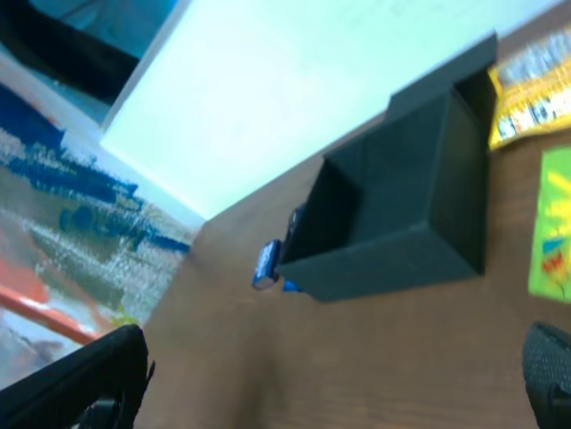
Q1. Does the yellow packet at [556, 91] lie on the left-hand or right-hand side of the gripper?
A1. Right, judging by the image.

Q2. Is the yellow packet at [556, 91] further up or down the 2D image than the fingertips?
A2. In the 2D image, the yellow packet at [556, 91] appears further up.

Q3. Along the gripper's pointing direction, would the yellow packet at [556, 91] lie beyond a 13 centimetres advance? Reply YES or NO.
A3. YES

